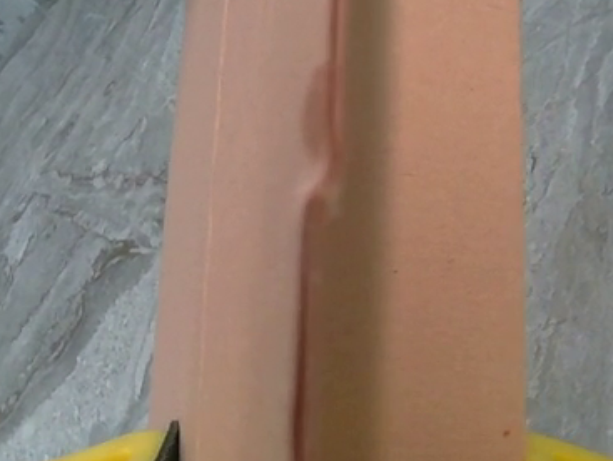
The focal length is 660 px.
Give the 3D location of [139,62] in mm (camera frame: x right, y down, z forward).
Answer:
(-119, -120, 470)

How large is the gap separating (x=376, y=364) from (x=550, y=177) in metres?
0.154

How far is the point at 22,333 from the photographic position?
364mm

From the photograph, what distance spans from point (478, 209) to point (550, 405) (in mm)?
112

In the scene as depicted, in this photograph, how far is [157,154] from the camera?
378 mm

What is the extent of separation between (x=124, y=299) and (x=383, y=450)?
265 mm

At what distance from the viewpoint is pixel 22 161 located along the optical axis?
19.92 inches

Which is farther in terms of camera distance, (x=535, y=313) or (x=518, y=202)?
(x=535, y=313)

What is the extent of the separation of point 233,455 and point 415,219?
0.035 m

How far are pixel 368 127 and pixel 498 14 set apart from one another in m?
0.024

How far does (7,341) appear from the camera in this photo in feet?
1.210

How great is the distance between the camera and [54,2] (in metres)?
0.709

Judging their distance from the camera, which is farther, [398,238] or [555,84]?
[555,84]

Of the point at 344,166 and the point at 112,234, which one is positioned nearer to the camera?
the point at 344,166

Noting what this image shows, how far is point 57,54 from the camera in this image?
0.598m

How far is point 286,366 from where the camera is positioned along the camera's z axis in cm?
7.5

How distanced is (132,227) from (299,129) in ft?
0.938

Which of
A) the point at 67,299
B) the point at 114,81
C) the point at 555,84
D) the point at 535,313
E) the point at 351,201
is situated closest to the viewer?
the point at 351,201

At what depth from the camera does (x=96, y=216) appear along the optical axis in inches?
15.16

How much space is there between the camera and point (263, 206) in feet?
0.270

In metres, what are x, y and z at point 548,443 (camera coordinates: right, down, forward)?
(0.031, 0.027, 0.083)

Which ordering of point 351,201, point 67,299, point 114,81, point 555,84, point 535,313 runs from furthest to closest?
point 114,81
point 67,299
point 555,84
point 535,313
point 351,201

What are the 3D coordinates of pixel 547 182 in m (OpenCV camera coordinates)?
(0.078, -0.015, 0.208)
